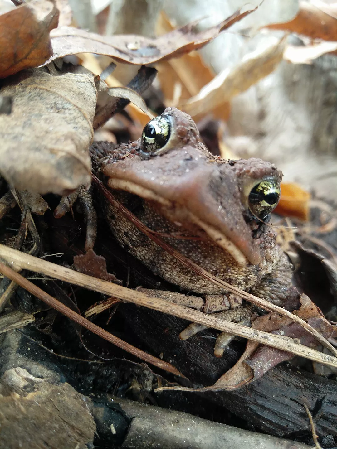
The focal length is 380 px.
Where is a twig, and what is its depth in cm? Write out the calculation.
Location: (121, 103)
Endpoints: (92, 125), (155, 69)
Span in pixels = sqrt((155 - 92)^2 + (125 - 69)^2) = 84 px
True span: about 2.1 cm
Distance = focal length * true span / span in pixels = 380 * 2.1 / 84 = 9.5 cm
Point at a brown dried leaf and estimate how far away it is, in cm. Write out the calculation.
Location: (138, 42)
Endpoints: (54, 48), (255, 8)
Span in pixels = sqrt((255 - 54)^2 + (48 - 8)^2) = 205 px
True span: about 5.4 cm
Distance = focal length * true span / span in pixels = 380 * 5.4 / 205 = 10.0 cm
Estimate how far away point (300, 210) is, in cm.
14.3
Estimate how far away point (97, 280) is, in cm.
7.0
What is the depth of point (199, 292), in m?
0.08
